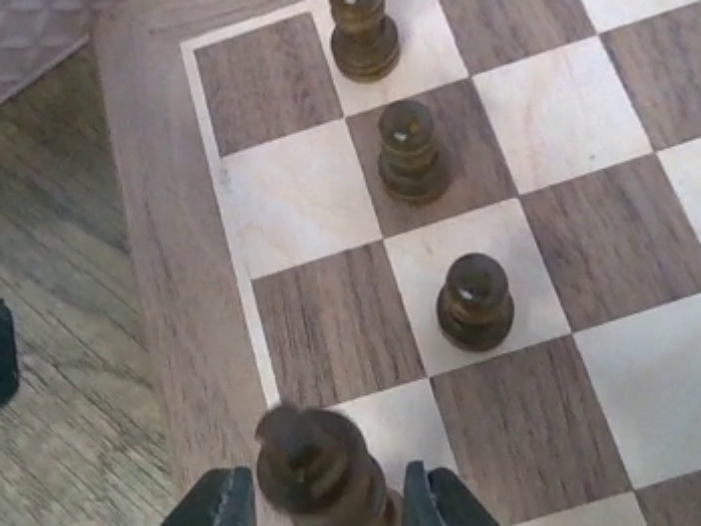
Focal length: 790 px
Report the depth value at the spot at pixel (221, 209). Tell me briefly.
Answer: From where the picture was taken, the spot at pixel (221, 209) is about 17.5 cm away.
Report the depth value at the spot at pixel (438, 93). Tell me briefly.
Answer: From where the picture was taken, the spot at pixel (438, 93) is about 17.6 cm away.
Report the depth value at the board @ (679, 394). Tell me briefly.
Answer: From where the picture was taken, the board @ (679, 394) is about 15.1 cm away.
Report the depth value at the spot at pixel (31, 496). Tell me briefly.
Answer: From where the picture was taken, the spot at pixel (31, 496) is about 18.6 cm away.
